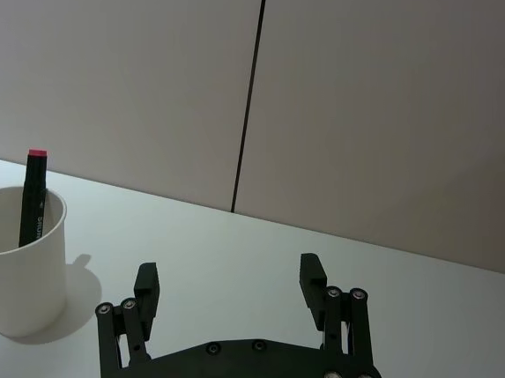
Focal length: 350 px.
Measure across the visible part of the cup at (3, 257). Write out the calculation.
Real size: about 13.1 cm
Opposite edges: (3, 188), (3, 335)
Size in pixels = 335 - 188 = 147 px
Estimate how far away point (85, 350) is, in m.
0.314
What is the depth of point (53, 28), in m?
0.432
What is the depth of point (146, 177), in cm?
51.1
